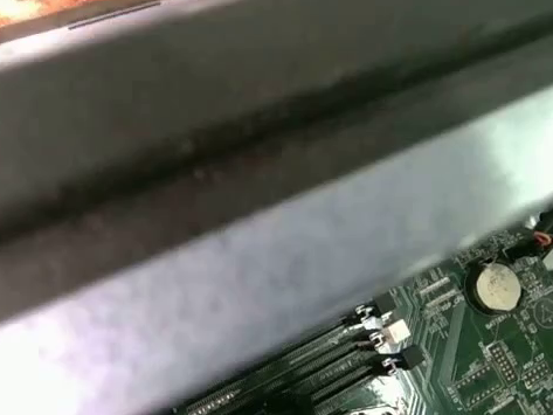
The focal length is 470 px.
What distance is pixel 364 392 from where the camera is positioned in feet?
0.551

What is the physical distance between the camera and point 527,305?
19.4 centimetres

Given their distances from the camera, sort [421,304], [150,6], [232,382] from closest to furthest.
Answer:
1. [232,382]
2. [421,304]
3. [150,6]

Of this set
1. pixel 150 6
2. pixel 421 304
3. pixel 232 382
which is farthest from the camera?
pixel 150 6

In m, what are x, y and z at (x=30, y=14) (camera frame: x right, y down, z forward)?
(-0.106, -0.083, 0.199)

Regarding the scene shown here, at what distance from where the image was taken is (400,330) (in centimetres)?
16.0

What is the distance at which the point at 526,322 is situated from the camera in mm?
192

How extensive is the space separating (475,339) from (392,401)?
1.71 inches

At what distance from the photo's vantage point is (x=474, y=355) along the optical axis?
0.597ft

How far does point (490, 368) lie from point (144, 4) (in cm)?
22.1

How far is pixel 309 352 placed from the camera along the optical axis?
0.546 feet

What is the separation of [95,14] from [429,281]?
0.188 m

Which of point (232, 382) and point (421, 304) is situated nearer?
point (232, 382)

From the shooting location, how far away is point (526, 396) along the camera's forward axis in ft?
0.596

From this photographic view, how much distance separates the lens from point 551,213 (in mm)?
220

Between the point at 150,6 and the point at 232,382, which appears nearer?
the point at 232,382

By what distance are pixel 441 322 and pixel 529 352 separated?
40mm

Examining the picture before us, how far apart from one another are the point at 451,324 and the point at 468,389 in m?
0.025

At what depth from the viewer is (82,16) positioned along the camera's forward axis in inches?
8.28

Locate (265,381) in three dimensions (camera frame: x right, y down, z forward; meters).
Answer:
(-0.004, 0.062, 0.161)

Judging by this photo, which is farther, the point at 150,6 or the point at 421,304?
the point at 150,6

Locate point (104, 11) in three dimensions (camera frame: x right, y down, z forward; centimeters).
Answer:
(-7.9, -9.0, 21.4)

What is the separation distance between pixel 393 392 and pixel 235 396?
0.196 ft
